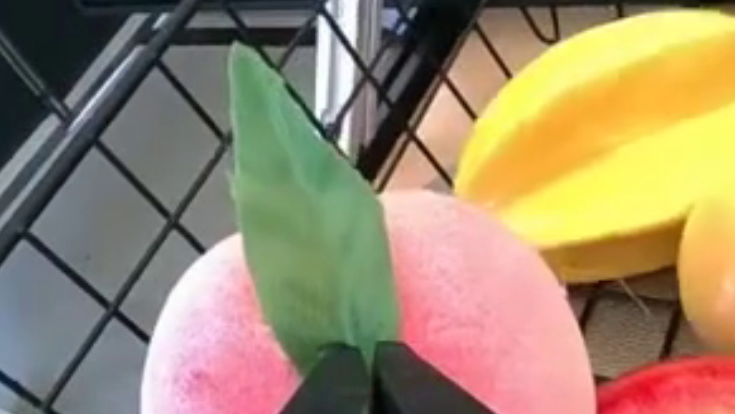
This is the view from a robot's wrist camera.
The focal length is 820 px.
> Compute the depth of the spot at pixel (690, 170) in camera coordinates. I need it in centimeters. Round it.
Close to 22cm.
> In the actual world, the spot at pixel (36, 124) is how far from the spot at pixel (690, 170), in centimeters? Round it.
Best guess: 223cm.
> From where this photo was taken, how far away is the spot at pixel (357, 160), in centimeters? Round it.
Somewhere near 33cm.
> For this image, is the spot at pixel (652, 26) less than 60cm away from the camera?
yes
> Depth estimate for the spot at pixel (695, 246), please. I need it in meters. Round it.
0.20m, roughly.
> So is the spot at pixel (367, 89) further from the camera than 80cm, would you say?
no
